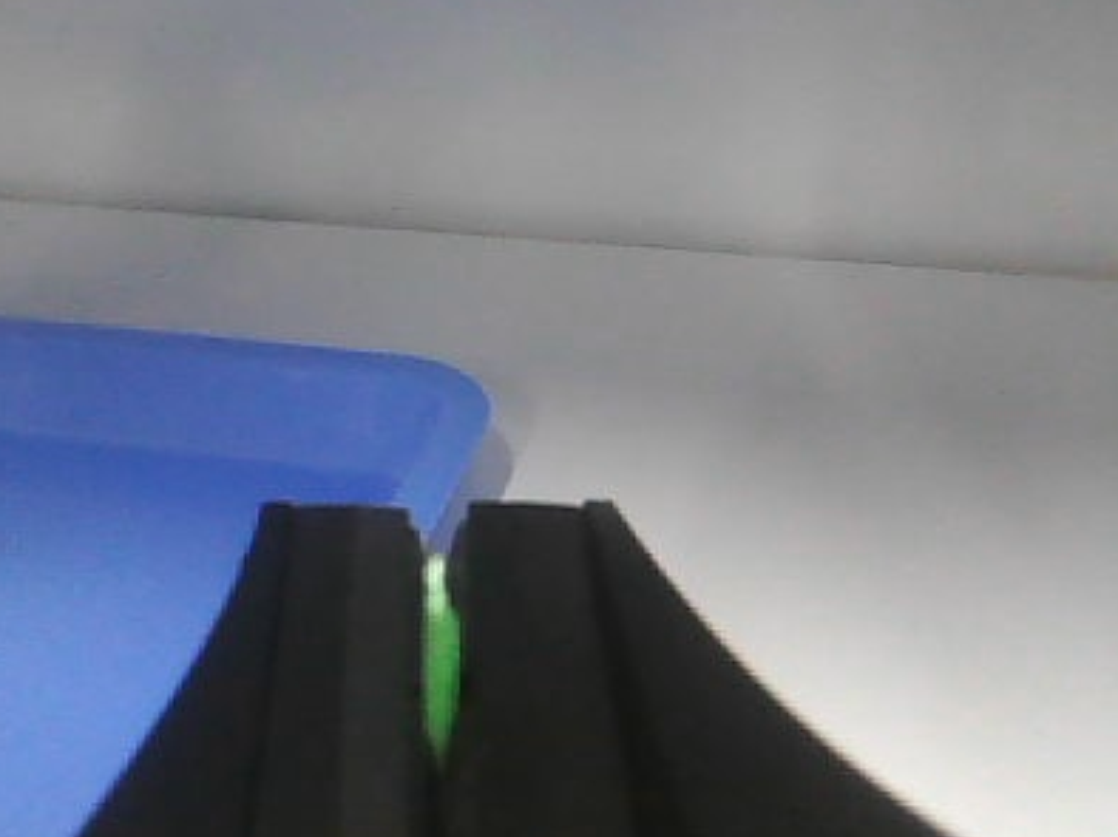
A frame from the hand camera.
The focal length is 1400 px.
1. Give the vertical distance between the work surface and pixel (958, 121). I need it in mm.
Its height is 58 millimeters.
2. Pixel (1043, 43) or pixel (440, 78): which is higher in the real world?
It's pixel (1043, 43).
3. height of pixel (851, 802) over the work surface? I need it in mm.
It's 170 millimeters up.
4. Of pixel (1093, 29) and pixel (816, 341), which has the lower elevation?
It's pixel (816, 341).
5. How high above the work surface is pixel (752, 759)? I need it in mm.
It's 170 millimeters up.
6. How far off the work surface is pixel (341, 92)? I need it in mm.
Its height is 58 millimeters.
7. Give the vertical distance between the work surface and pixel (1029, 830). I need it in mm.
It's 0 millimeters up.
